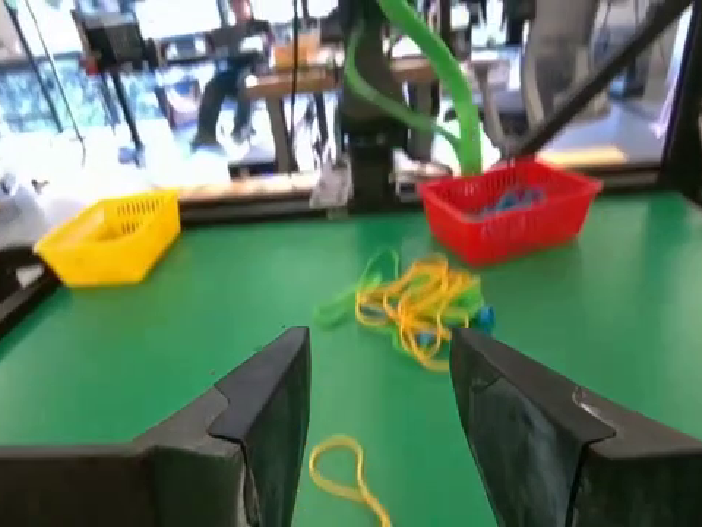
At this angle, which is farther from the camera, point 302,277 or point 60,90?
point 60,90

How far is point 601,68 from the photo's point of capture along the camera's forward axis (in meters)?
0.501

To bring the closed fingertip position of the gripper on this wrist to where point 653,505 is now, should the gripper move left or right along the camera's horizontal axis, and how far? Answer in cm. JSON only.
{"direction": "right", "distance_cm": 2.4}

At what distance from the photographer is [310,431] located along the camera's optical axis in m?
0.313

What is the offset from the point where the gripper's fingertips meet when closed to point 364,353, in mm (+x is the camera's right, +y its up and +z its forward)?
(4, -51, 266)

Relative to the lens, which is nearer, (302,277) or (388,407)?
(388,407)

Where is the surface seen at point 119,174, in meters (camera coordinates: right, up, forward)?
(-1.830, 0.697, 3.673)

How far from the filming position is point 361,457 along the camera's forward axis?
28.9cm

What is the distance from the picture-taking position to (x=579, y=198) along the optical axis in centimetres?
46.0

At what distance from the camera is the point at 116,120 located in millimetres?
3832

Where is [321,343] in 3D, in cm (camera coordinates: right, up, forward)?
(-2.5, -6.6, 39.3)

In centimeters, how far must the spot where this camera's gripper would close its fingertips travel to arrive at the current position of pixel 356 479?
20.0

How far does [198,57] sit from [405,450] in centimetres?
344.9

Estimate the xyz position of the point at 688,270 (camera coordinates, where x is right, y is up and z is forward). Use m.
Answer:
(0.299, -0.006, 0.425)

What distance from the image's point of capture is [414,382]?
1.122 ft

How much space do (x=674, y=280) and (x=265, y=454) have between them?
45.4cm

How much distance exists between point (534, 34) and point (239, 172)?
1.324 meters

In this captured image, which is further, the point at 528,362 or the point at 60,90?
the point at 60,90

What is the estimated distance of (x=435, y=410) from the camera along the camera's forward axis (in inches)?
12.47

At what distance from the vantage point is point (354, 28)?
515 mm

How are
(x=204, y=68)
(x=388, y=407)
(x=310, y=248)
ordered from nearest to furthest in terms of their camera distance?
(x=388, y=407) < (x=310, y=248) < (x=204, y=68)

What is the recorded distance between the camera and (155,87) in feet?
11.730

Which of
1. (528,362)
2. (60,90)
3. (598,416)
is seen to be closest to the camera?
(598,416)

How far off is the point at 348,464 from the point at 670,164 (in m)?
0.517

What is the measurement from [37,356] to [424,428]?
35.4 cm

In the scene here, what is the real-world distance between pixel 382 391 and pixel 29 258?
1.459ft

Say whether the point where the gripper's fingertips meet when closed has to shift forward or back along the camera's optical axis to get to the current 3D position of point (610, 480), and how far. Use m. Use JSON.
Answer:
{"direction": "back", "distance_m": 0.056}
